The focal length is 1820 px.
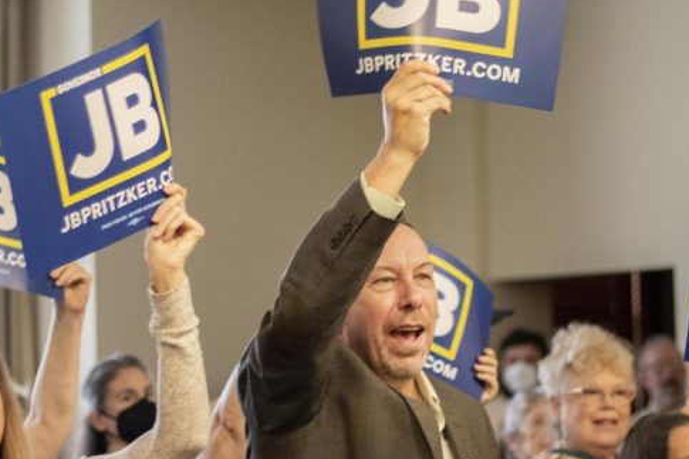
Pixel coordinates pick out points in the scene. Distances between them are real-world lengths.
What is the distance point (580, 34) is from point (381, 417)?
20.4 feet

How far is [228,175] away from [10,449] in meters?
5.68

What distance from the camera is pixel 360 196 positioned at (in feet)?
8.57

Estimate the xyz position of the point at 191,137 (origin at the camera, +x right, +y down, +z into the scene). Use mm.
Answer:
(-720, -433, 8569)

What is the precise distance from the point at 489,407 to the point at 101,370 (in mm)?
2126

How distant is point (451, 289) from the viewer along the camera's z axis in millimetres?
4313

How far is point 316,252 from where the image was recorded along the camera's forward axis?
2598 millimetres

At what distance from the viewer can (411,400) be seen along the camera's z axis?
2889mm

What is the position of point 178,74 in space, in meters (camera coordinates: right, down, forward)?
(-0.78, -0.73, 8.58)

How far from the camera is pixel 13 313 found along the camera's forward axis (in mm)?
8653

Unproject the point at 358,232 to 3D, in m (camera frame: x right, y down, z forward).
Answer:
(0.02, 0.00, 2.60)

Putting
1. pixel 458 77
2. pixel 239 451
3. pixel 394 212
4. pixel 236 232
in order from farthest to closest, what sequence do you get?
pixel 236 232 → pixel 239 451 → pixel 458 77 → pixel 394 212

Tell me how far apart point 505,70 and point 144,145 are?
2.17ft

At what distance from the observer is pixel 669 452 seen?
3602 millimetres

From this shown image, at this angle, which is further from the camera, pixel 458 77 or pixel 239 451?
pixel 239 451

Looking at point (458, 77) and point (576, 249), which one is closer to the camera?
point (458, 77)

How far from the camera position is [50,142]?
3280mm

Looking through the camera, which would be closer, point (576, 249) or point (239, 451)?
point (239, 451)

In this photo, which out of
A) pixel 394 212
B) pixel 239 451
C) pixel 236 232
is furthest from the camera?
pixel 236 232

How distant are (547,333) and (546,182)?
31.3 inches

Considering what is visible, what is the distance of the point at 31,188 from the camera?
10.7 feet

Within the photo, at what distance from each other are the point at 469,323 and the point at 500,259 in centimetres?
487

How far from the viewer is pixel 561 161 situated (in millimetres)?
8915
